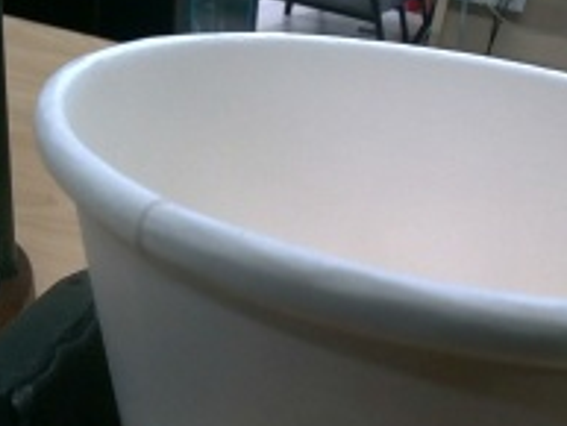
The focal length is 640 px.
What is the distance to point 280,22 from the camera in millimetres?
3641

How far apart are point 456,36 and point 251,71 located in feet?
4.981

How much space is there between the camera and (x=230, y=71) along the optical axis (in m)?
0.091

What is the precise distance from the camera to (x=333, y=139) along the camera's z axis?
10.0cm

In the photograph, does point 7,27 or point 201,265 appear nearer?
point 201,265

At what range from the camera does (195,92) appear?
87mm

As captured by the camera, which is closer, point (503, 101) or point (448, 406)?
point (448, 406)

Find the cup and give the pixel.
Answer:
(462,348)

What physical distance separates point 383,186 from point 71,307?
51 millimetres

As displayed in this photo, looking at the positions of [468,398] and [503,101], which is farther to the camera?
[503,101]

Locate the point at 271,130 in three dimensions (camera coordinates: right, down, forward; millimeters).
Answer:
(-1, -12, 96)

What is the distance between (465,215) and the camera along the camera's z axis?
0.337 ft

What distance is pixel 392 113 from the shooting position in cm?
10.0

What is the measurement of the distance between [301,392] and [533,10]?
1.557 metres

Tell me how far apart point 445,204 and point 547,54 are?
59.33 inches

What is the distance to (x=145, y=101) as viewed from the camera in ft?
0.266

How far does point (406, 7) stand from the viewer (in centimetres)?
372.6

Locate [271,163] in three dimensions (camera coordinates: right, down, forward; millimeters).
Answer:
(-1, -7, 97)
